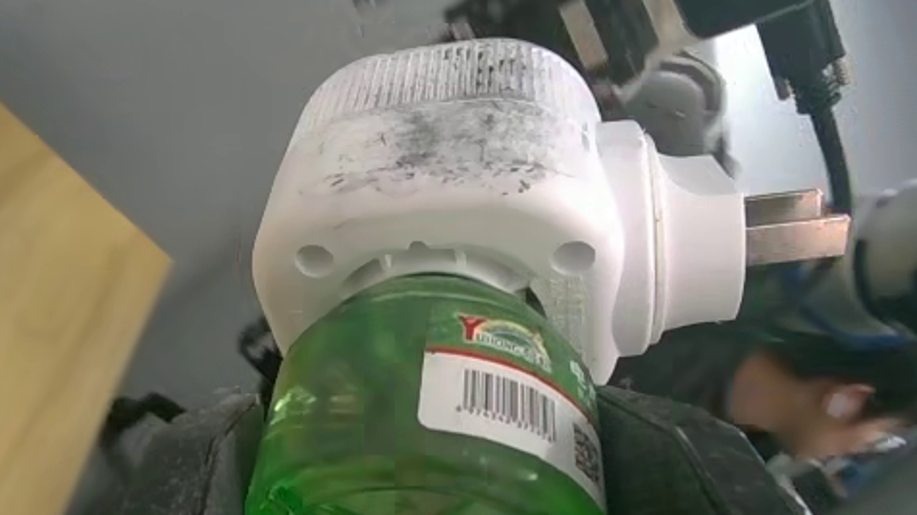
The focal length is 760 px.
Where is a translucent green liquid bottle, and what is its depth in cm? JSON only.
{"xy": [426, 496], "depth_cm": 7.7}
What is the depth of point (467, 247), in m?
0.097
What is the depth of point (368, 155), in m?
0.101
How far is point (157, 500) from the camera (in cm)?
7.1
